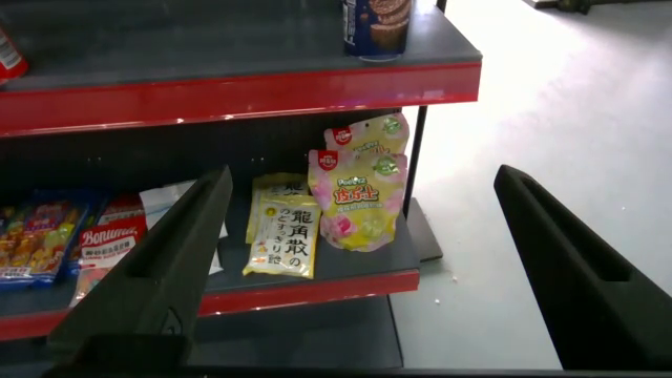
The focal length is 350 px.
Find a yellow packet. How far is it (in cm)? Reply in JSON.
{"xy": [284, 246], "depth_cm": 68.4}
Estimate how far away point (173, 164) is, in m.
0.81
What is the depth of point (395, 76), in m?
0.35
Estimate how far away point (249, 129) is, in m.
0.79
